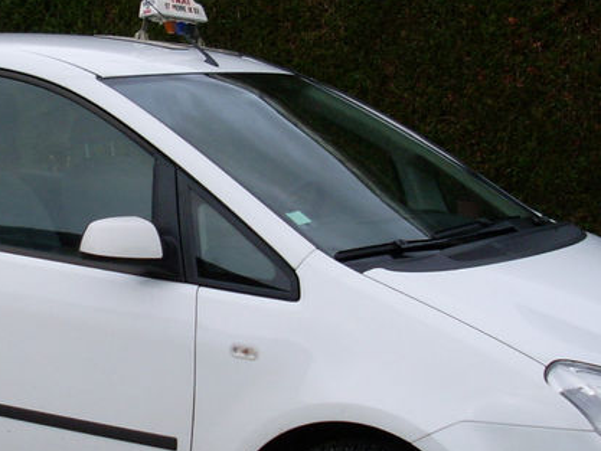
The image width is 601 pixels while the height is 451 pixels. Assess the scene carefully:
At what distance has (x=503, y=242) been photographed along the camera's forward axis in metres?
4.29

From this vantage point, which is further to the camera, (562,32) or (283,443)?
(562,32)

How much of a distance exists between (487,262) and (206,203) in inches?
31.6

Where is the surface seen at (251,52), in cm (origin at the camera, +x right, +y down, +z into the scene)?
(-26, -90, 733)

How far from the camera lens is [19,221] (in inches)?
165

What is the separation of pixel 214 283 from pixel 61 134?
0.76 meters

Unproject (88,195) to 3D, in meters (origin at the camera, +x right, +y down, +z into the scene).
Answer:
(-0.63, -0.09, 4.12)

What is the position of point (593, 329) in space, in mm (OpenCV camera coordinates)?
(744, 266, 3705)

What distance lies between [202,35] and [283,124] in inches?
123

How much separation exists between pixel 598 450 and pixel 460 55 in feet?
12.5

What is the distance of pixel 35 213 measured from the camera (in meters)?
4.17

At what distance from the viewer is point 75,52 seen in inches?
175

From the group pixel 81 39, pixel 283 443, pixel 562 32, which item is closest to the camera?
pixel 283 443

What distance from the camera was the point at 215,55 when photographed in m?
5.07

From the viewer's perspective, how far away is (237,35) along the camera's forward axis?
7.36 meters

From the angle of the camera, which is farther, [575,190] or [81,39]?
[575,190]

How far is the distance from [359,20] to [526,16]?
820 millimetres

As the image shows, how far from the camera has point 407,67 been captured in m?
7.08

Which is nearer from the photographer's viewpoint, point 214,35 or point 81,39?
point 81,39

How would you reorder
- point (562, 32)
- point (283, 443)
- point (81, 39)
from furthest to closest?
point (562, 32), point (81, 39), point (283, 443)

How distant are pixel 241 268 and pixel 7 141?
956 millimetres

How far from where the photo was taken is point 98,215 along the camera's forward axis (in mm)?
4077

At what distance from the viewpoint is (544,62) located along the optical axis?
6.87m
